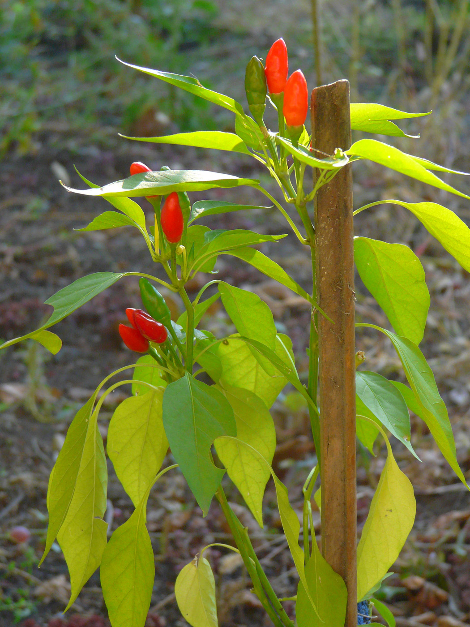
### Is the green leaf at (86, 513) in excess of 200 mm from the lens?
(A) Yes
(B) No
A

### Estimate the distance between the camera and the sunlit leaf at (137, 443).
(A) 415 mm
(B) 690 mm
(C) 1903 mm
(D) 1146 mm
A

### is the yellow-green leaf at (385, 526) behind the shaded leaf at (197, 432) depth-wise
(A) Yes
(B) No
A

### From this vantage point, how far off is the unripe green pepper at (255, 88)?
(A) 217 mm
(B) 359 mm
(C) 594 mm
B

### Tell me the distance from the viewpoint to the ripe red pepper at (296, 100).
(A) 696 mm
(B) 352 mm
B

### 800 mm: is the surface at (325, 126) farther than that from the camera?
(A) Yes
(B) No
B

